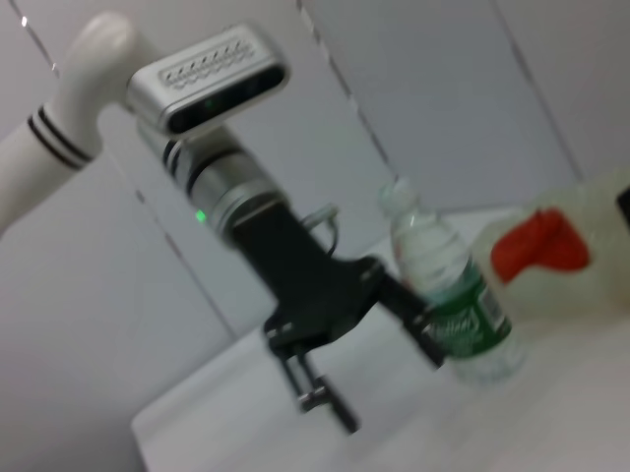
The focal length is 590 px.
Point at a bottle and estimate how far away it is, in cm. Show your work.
Location: (471, 328)
Edges: (389, 186), (499, 380)
Apparent span = √((499 - 389)² + (380 - 186)²) = 223 px
Actual span ≈ 17.9 cm
Depth = focal length × actual span / apparent span = 590 × 17.9 / 223 = 47.4 cm
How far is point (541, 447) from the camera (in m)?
0.386
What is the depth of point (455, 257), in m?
0.462
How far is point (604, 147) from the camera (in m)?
0.679
